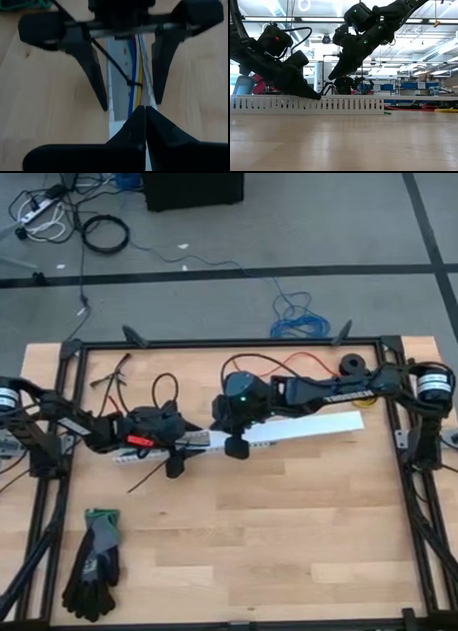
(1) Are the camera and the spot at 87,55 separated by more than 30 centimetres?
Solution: No
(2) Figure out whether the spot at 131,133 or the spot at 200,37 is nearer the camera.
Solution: The spot at 131,133
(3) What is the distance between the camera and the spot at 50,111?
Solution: 21.9 centimetres
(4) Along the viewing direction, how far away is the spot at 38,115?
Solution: 21.8 centimetres
